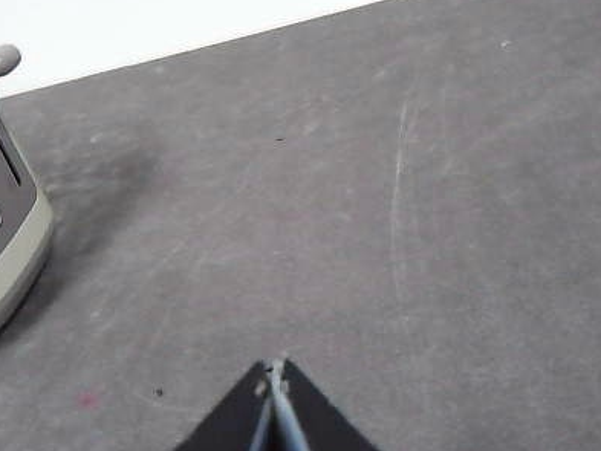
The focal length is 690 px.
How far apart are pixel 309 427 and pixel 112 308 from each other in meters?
0.302

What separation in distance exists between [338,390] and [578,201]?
0.551ft

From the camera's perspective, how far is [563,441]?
247mm

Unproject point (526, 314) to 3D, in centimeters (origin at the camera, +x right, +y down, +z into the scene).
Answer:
(9.8, 3.9, 30.4)

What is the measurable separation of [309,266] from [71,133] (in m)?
0.360

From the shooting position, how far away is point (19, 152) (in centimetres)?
41.0

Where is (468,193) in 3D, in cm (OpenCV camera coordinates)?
(9.5, -1.8, 39.4)

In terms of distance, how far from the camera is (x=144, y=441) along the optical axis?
11.52 inches

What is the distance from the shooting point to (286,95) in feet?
1.927

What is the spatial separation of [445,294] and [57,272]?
9.59 inches

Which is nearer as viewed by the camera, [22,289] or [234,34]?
[22,289]

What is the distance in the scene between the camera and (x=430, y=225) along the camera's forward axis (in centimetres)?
37.7

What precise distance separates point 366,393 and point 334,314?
0.056 metres

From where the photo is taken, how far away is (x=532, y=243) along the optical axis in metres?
0.343

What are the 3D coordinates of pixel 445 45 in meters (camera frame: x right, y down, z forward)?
(0.122, -0.152, 0.593)

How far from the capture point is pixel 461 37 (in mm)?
599

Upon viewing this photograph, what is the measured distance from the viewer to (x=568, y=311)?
30.0cm

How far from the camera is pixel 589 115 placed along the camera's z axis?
434 mm

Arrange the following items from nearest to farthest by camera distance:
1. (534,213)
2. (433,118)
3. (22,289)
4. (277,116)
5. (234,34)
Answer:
(534,213)
(22,289)
(433,118)
(277,116)
(234,34)

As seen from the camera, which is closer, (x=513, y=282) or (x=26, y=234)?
(x=513, y=282)

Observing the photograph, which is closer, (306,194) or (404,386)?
(404,386)

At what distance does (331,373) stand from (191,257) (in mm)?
141

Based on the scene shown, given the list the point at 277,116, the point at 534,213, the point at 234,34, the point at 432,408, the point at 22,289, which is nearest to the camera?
the point at 432,408
